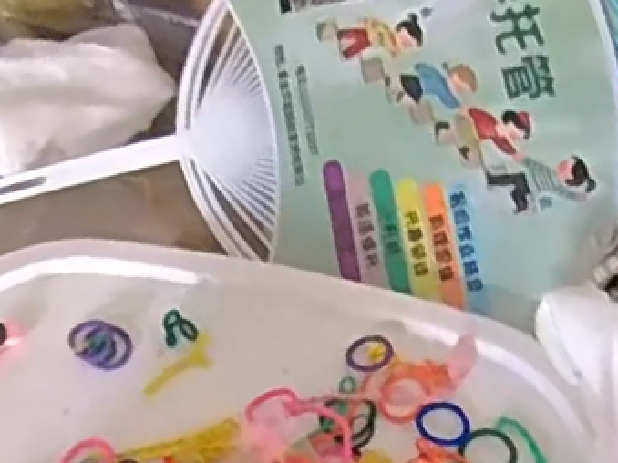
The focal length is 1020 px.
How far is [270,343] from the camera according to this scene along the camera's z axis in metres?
0.43

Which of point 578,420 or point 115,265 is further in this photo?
point 115,265

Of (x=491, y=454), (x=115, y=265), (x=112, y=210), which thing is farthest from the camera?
(x=112, y=210)

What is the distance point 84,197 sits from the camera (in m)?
0.53

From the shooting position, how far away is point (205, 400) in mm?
415

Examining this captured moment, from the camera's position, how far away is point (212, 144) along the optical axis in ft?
1.62

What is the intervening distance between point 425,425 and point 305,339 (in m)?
0.06

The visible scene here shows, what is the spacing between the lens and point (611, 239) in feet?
1.44

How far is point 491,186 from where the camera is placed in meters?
0.46

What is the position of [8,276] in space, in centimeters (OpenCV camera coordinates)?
(-13.5, 2.0, 45.7)

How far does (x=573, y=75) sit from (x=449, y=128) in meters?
0.06

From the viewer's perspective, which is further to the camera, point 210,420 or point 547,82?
point 547,82

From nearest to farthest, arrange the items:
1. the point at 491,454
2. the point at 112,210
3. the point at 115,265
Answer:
the point at 491,454, the point at 115,265, the point at 112,210

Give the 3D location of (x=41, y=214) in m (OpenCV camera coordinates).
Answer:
(-0.136, -0.009, 0.518)

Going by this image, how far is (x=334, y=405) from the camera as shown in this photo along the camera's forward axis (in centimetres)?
41.0

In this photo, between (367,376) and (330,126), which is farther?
(330,126)

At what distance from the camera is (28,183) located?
51.3 cm

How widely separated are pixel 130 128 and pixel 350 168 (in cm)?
13.6

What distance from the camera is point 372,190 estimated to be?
1.552ft

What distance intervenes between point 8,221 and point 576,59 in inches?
11.25

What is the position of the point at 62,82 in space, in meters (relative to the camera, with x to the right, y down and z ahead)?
(-0.126, -0.076, 0.527)

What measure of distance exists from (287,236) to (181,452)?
0.12 metres

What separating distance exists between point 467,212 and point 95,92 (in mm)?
206
